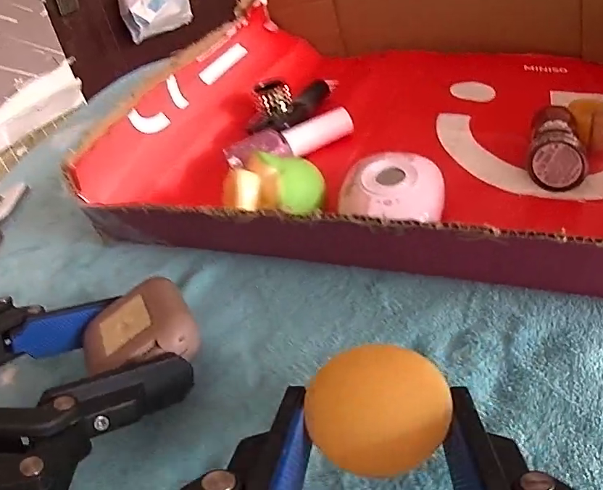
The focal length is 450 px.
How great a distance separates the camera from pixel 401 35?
0.354m

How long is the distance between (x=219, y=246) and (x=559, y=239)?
0.526 feet

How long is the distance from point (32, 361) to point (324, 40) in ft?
1.157

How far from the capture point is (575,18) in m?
0.269

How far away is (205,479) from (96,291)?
0.639ft

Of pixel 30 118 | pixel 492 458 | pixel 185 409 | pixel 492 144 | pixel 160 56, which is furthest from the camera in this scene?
pixel 160 56

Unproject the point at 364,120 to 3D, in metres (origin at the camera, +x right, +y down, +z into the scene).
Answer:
(0.039, -0.082, 0.282)

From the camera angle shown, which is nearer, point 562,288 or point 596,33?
point 562,288

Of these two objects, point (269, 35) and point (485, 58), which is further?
point (269, 35)

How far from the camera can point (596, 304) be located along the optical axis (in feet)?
0.473

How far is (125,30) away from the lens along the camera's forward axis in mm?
1024

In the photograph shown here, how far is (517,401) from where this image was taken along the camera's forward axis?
0.421ft

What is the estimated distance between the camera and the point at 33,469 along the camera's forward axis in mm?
86

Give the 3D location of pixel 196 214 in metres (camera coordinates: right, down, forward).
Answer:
(-0.046, -0.014, 0.192)

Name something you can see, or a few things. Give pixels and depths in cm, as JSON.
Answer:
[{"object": "yellow-green toy", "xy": [275, 187], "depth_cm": 19.3}, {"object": "white round case", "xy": [391, 189], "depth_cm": 18.5}]

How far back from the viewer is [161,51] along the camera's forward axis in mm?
1156

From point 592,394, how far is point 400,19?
1.097 ft

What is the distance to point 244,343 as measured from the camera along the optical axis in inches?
7.21
